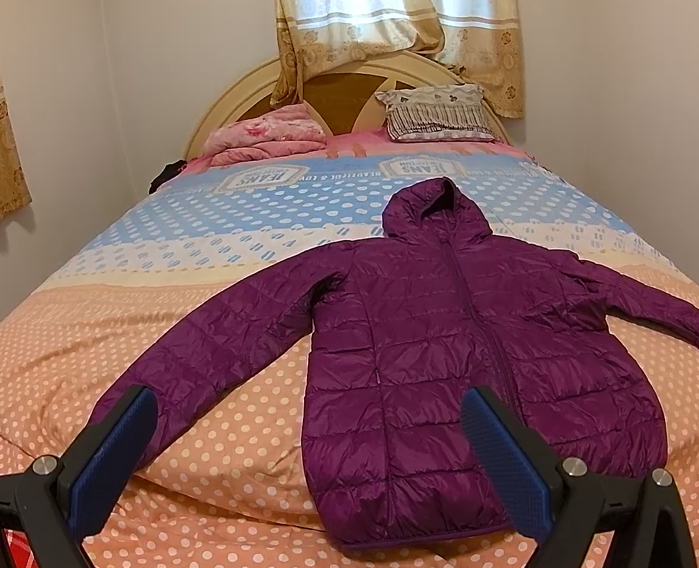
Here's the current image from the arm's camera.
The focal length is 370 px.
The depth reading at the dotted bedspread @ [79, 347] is 48.8 centimetres.
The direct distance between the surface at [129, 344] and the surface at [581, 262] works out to 80.3 centimetres.
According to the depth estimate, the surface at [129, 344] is 50.3 centimetres from the camera.
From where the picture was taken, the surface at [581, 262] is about 58.8 centimetres away.
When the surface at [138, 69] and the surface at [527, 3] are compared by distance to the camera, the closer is the surface at [527, 3].
